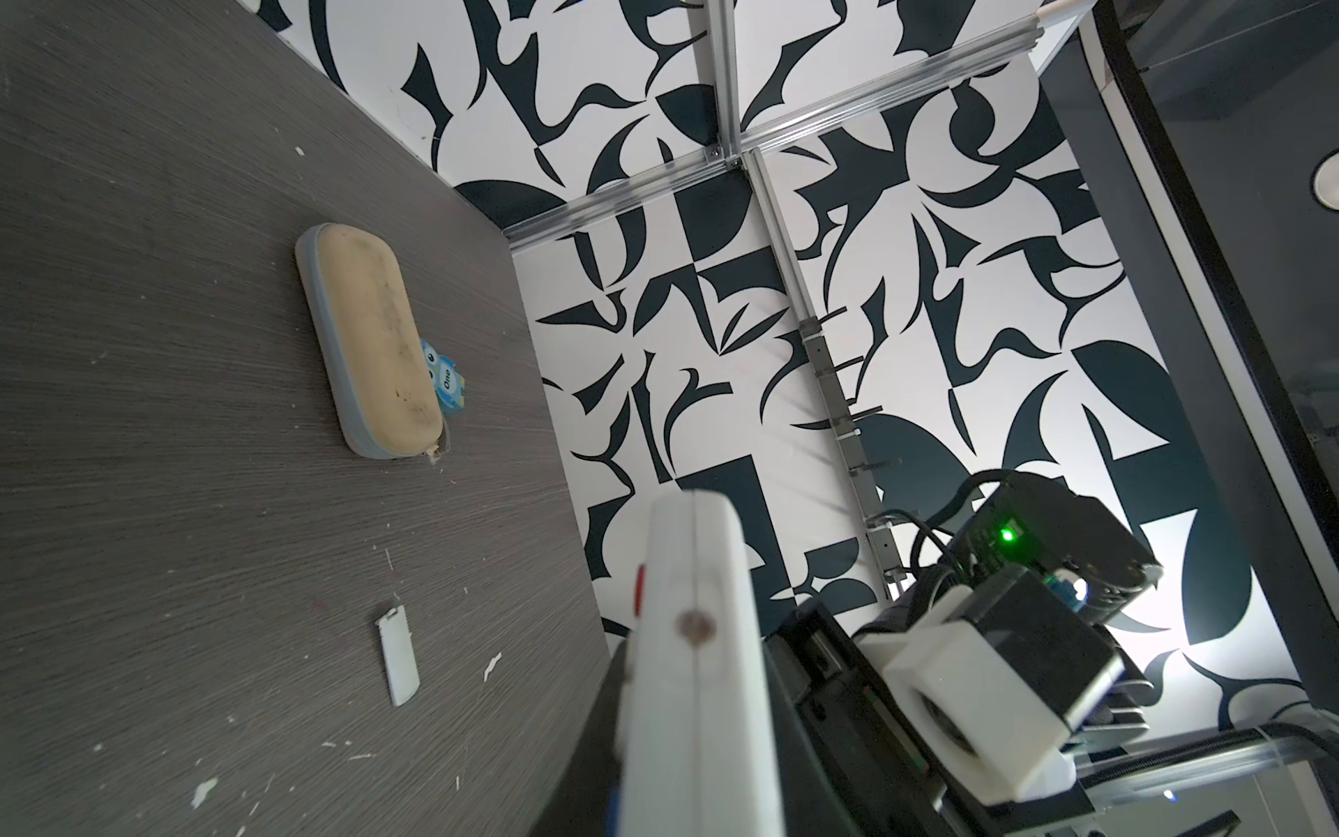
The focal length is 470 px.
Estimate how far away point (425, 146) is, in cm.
62.0
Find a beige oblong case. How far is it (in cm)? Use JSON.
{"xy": [370, 340], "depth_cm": 35.7}
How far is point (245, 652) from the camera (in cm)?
25.5
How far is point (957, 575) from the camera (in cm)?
21.0
